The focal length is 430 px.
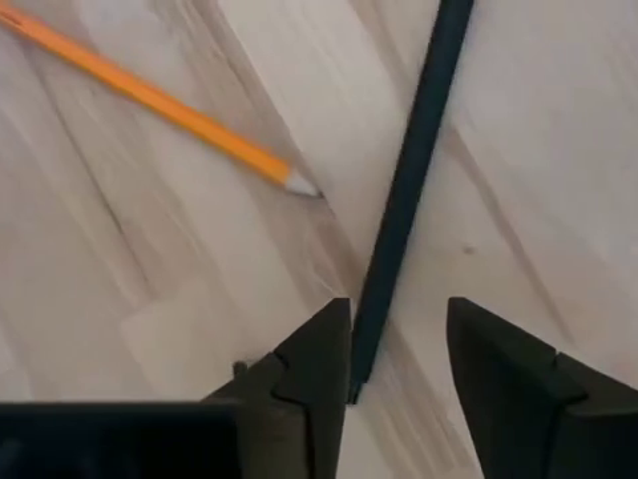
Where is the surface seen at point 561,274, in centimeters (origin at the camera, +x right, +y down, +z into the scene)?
(7.6, 1.1, 12.7)

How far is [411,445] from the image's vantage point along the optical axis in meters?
0.14

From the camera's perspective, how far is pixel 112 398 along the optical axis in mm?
170

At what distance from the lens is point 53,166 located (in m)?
0.17

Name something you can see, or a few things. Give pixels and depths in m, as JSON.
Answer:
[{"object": "orange pencil", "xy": [141, 92], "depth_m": 0.153}]

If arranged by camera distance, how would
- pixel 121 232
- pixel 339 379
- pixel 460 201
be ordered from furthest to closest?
pixel 121 232
pixel 460 201
pixel 339 379

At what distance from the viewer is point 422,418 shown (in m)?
0.14

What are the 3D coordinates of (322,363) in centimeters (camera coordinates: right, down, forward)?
(0.1, 2.0, 6.9)

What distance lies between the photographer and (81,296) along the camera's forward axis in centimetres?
16.9

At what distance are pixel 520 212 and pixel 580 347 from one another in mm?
47

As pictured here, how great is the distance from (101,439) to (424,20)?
0.14 metres

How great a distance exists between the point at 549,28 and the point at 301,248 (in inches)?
4.03

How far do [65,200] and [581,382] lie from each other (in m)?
0.17

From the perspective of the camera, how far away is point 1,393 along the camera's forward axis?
0.597ft

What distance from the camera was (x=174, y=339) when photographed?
0.529 feet

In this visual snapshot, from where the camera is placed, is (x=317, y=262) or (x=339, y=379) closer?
(x=339, y=379)

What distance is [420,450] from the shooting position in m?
0.14

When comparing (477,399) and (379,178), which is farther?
(379,178)
